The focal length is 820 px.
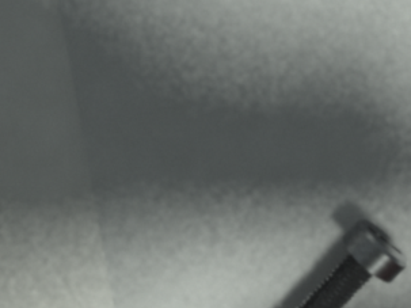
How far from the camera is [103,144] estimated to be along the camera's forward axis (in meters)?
0.142

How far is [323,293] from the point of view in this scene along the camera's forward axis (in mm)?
141

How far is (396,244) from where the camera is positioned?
14.3 centimetres

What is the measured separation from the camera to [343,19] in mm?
134

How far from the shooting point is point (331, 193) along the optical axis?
143 millimetres

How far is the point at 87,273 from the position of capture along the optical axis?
0.495 feet

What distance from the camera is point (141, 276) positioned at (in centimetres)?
14.9

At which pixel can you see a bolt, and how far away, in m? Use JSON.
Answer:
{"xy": [343, 283], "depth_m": 0.140}

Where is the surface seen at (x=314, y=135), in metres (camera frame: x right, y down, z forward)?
(0.018, -0.003, 0.140)

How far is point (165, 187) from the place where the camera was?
14.4cm
